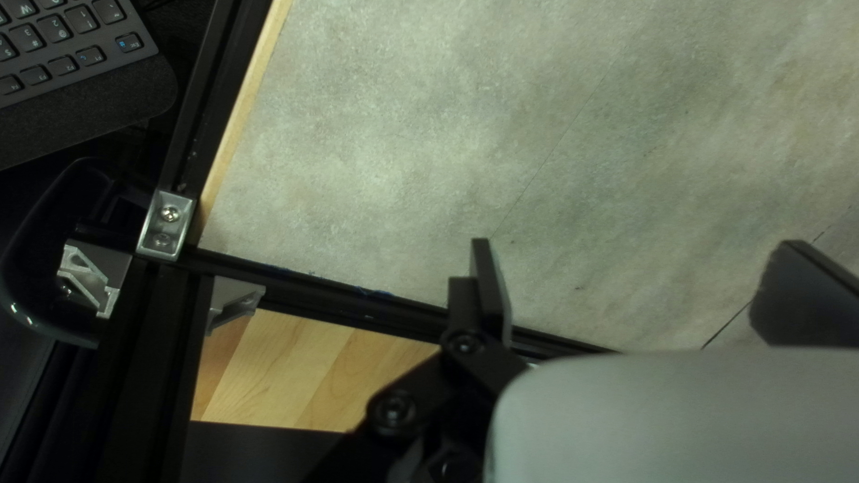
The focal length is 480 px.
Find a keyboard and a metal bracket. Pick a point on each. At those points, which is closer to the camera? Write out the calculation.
Keyboard: at (71, 45), depth ~ 33.1 cm
Metal bracket: at (167, 225), depth ~ 24.8 cm
Comparison: 24.8 < 33.1
Closer to the camera: metal bracket
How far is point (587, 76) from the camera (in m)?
0.273
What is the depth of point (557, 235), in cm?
34.2
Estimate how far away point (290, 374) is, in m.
0.363
